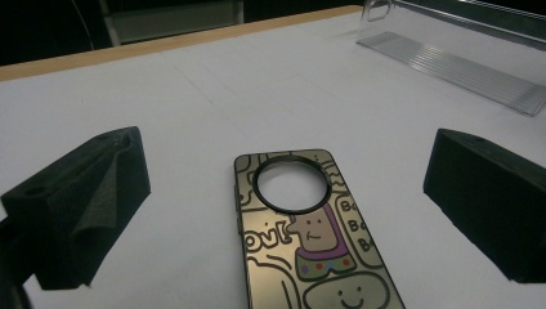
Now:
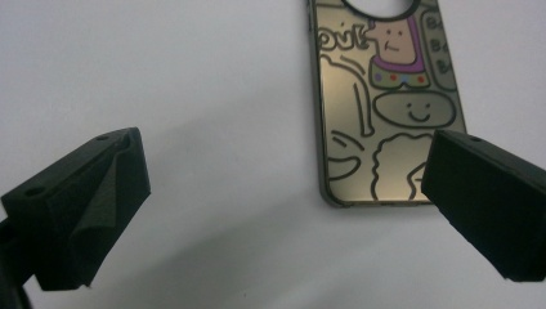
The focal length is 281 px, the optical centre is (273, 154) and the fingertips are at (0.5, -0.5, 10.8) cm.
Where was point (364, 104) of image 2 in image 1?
[295, 301]
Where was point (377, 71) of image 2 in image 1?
[303, 263]
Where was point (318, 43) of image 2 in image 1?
[245, 246]
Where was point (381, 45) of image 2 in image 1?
[304, 236]
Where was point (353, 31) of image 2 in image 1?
[276, 228]
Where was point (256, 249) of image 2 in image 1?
out of view
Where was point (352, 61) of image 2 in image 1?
[277, 257]
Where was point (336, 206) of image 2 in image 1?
out of view
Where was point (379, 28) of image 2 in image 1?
[299, 221]
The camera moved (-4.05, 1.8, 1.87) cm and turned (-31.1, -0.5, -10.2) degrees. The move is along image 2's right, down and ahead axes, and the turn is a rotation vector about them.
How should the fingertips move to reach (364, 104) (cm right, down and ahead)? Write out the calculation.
Same point in image 1: (295, 301)
Lens distortion: small
Corrected for the turn = (295, 301) rotated by (31.1, 0.5, 10.2) degrees = (284, 139)
Shift in x = 284 - 364 = -80 px
Pixels from centre = 284 - 273 = 11 px
Depth = (focal length * move right - pixels from centre * move ahead) / shift = (281 * (-4.05) - 11 * 1.87) / (-80) = (-1138.05 - 20.57) / (-80) = -1158.62 / (-80) = 14.5 cm
Right of the camera = (x - centre x) * depth / focal length = (364 - 273) * 14.5 / 281 = 4.7 cm
Down from the camera = (y - centre y) * depth / focal length = (104 - 154) * 14.5 / 281 = -2.6 cm
From the fingertips = (right, down, depth) - fingertips = (4.7, -2.6, 14.5) - (0.5, -0.5, 10.8) = (4.2, -2.1, 3.7) cm
Would closing now pinch that exact spot? no
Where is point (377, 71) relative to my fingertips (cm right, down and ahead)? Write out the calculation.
Same point in image 1: (303, 263)
Lens distortion: small
Corrected for the turn = (303, 263) rotated by (31.1, 0.5, 10.2) degrees = (298, 109)
Shift in x = 298 - 377 = -79 px
Pixels from centre = 298 - 273 = 25 px
Depth = (focal length * move right - pixels from centre * move ahead) / shift = (281 * (-4.05) - 25 * 1.87) / (-79) = (-1138.05 - 46.75) / (-79) = -1184.8 / (-79) = 15.0 cm
Right of the camera = (x - centre x) * depth / focal length = (377 - 273) * 15.0 / 281 = 5.6 cm
Down from the camera = (y - centre y) * depth / focal length = (71 - 154) * 15.0 / 281 = -4.4 cm
From the fingertips = (right, down, depth) - fingertips = (5.6, -4.4, 15.0) - (0.5, -0.5, 10.8) = (5.1, -3.9, 4.2) cm
Would closing now pinch that exact spot? no
